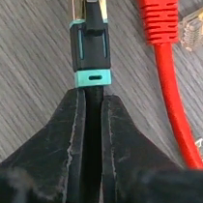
How far does the camera sit from the red plug near [157, 0], in inches? Roughly is fine.
6 in

Of the spot at [147, 74] and the spot at [22, 161], which has the smaller depth?
the spot at [22, 161]

What's the camera's distance to the spot at [141, 85], in inches? Roughly is fine.
6 in

The spot at [152, 128] is how far from the camera, in inches? Roughly is fine.
6 in

